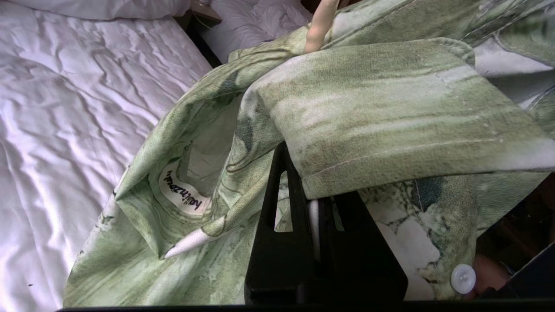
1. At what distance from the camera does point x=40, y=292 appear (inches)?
12.3 in.
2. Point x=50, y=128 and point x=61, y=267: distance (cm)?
25.0 cm.
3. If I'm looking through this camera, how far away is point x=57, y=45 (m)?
0.616 m.
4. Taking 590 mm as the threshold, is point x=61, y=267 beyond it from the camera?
No.
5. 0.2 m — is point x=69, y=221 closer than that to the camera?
No.
